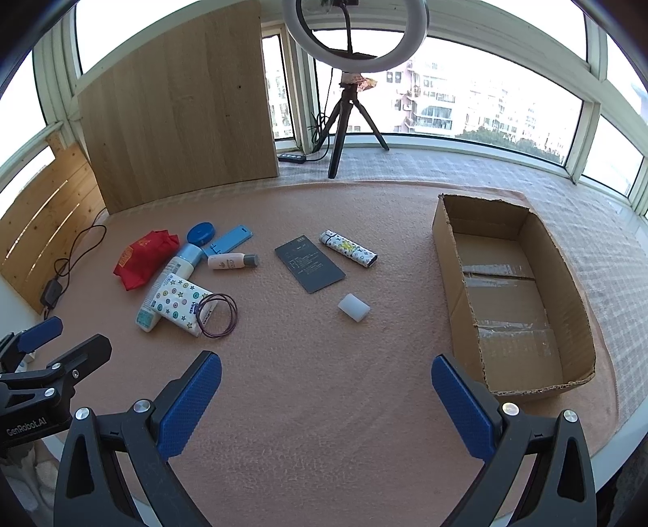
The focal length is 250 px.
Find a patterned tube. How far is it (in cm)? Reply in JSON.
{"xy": [347, 247], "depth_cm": 32.1}
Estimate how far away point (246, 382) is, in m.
0.234
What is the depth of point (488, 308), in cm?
25.3
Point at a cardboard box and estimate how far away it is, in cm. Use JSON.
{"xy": [518, 315], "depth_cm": 24.1}
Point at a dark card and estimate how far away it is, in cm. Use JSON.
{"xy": [307, 262], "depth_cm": 32.4}
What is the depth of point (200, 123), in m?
0.392
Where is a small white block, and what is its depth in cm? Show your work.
Position in the image: (352, 306)
Opposite edges: (343, 298), (365, 316)
Apparent size = sqrt((365 - 343)^2 + (316 - 298)^2) = 28 px
Physical size: about 3.1 cm
Depth = focal length * physical size / apparent size = 250 * 3.1 / 28 = 27.7 cm
